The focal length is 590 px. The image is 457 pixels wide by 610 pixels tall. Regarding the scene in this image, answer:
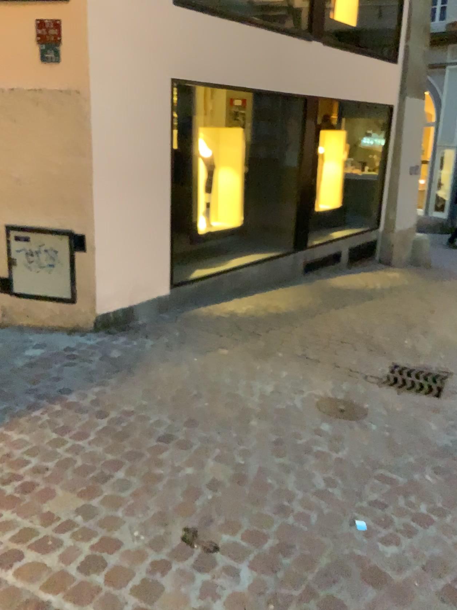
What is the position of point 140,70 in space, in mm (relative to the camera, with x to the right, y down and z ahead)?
(-628, -1670, 4149)

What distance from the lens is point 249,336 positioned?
4493mm

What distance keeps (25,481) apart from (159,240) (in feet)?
8.39

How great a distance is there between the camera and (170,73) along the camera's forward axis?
4387 millimetres

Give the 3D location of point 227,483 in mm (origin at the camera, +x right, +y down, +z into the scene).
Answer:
(-2, 759, 2508)

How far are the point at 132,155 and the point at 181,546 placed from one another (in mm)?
2971

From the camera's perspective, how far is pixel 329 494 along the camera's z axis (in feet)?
8.10

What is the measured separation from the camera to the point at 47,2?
149 inches

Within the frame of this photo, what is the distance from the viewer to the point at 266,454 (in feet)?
9.11

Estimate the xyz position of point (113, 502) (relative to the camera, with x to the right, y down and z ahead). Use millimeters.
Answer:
(-452, 776, 2327)

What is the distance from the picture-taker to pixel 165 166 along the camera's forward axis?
450 cm

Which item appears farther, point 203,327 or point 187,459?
point 203,327

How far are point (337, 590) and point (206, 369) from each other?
2.00 meters

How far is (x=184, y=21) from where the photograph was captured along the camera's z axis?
442cm

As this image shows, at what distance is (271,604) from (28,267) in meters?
3.22

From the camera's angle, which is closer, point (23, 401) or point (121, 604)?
point (121, 604)

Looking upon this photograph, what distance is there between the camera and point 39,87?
398 cm

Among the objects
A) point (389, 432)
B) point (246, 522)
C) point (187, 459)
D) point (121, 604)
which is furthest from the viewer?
point (389, 432)

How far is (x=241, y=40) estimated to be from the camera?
16.0 feet

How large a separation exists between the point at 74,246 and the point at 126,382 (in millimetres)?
1260

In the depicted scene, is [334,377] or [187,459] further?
[334,377]

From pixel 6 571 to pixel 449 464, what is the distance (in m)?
1.94

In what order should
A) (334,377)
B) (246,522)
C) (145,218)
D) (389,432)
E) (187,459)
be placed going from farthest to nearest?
(145,218)
(334,377)
(389,432)
(187,459)
(246,522)
